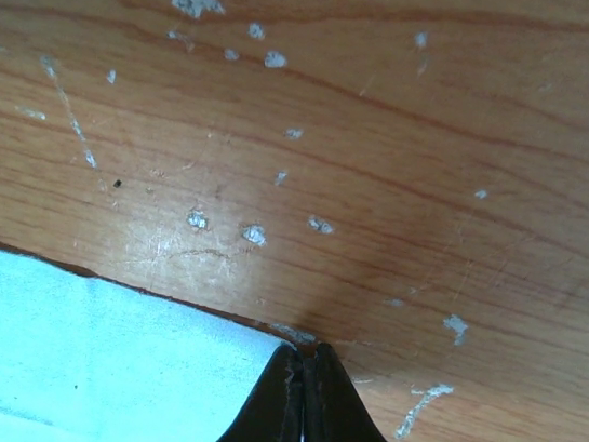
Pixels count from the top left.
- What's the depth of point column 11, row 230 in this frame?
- 3.8 inches
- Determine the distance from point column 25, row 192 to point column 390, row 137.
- 3.0 inches
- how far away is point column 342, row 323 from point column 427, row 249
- 1.0 inches
